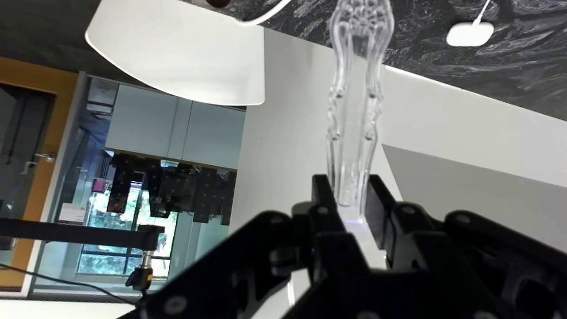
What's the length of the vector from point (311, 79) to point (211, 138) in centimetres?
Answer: 253
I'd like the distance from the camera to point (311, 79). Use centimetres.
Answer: 104
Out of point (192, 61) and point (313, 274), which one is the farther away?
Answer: point (192, 61)
